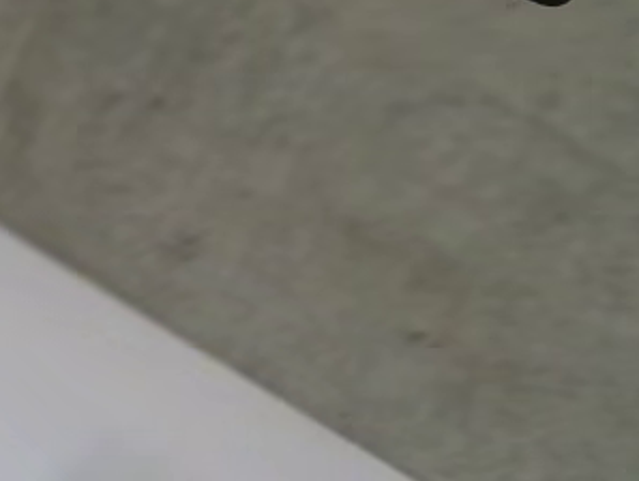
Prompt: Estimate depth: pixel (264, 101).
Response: 0.675 m

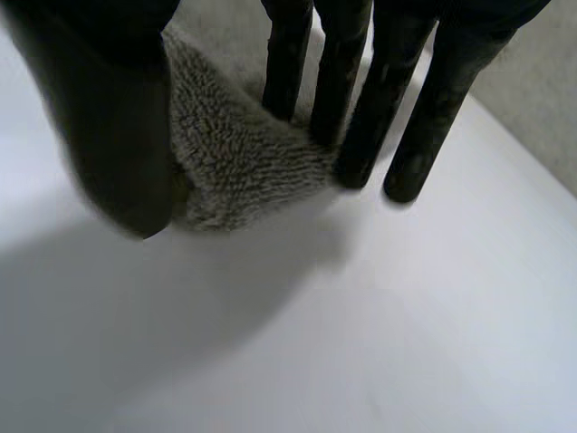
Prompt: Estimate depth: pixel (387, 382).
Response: 0.154 m

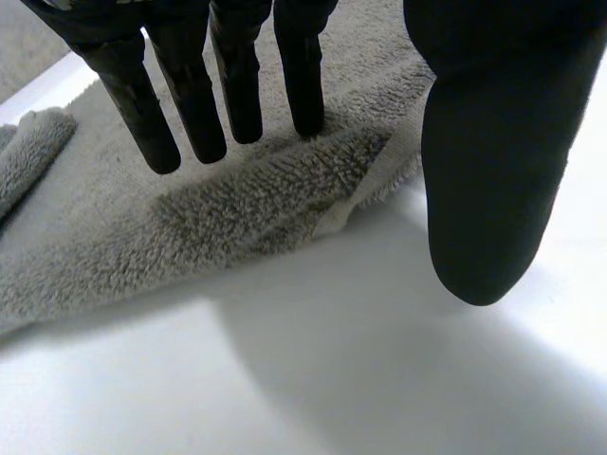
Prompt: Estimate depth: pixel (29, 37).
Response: 0.576 m

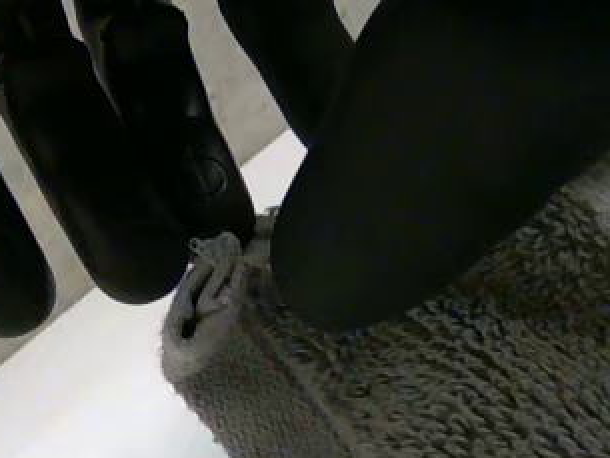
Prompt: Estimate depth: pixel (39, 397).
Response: 0.403 m

